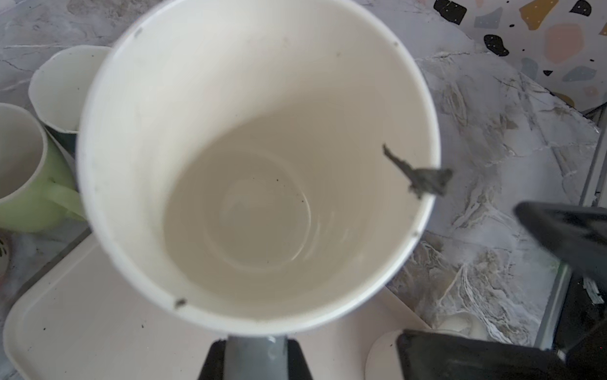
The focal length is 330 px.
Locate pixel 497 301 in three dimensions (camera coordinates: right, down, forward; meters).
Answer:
(0.217, 0.117, 0.412)

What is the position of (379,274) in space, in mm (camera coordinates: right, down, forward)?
(14, 15, 66)

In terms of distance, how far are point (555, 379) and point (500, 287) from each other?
0.33 metres

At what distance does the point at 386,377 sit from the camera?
1.007ft

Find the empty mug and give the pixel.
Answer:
[254,150]

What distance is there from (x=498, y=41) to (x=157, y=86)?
0.70m

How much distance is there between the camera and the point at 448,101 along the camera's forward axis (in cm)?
50.5

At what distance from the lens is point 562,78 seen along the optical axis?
24.37 inches

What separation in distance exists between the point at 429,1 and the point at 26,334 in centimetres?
75.2

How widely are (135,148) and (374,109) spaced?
0.218 feet

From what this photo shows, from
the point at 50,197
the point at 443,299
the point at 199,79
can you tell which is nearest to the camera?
the point at 199,79

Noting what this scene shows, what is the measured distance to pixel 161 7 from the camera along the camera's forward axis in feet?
0.25

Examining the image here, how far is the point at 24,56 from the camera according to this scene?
0.35 meters

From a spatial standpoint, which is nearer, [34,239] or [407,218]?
[407,218]

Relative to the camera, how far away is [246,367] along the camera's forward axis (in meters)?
0.07

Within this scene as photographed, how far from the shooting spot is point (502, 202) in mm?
466

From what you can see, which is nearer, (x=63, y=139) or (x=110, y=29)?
(x=63, y=139)

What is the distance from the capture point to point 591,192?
0.52m
